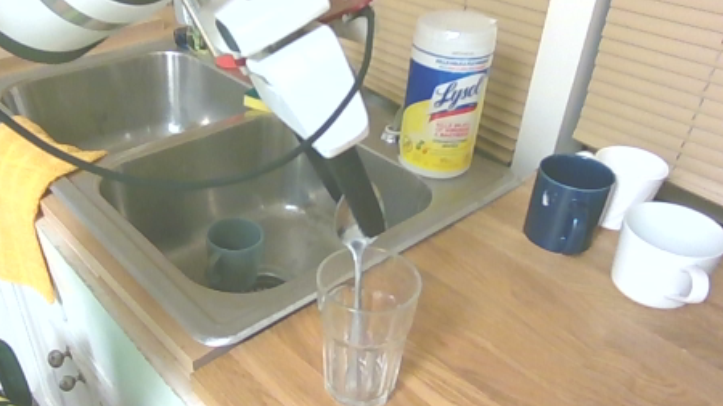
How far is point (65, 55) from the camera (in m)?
0.45
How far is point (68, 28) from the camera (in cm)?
38.5
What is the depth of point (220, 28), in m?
0.40
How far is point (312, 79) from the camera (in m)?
0.39
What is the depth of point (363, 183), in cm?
46.9
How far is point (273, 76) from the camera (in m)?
0.39
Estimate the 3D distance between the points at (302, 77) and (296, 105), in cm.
1.7
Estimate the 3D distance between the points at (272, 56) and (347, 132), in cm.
6.6
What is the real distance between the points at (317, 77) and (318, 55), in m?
0.01
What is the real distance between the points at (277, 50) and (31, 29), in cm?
15.9
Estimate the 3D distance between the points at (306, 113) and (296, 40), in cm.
4.4
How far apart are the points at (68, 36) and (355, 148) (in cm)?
20.5
